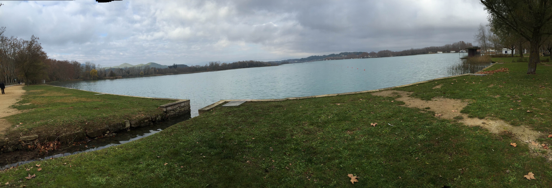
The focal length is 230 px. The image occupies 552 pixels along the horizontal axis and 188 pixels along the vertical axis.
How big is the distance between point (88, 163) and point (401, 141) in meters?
7.71

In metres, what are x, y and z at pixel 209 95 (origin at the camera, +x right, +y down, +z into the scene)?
(-7.40, 0.20, 25.91)

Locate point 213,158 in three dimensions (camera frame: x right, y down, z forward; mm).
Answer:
(-1558, 1591, 5750)

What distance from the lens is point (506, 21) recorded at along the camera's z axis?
16469 mm

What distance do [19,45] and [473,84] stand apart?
222ft

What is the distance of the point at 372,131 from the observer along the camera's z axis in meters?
6.82

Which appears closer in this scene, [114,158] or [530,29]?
[114,158]

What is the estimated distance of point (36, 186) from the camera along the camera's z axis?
4441 mm

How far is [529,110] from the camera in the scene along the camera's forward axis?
283 inches

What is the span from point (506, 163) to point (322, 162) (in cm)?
357

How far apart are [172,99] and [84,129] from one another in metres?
7.15

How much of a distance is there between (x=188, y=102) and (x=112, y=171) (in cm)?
1065

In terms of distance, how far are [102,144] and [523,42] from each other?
49611 millimetres

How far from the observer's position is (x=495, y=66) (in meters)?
27.4

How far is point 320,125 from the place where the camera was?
7.81 m

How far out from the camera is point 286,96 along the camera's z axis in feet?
71.4

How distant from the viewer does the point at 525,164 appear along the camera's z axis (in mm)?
4492

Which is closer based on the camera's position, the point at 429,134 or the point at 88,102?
the point at 429,134

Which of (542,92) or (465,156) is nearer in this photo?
(465,156)

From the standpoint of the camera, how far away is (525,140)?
17.5 ft

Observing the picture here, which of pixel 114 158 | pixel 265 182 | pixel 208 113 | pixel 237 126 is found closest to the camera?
pixel 265 182

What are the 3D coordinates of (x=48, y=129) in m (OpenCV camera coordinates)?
(-8.83, 1.39, 9.03)

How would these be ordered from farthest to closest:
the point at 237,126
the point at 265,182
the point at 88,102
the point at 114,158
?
the point at 88,102, the point at 237,126, the point at 114,158, the point at 265,182
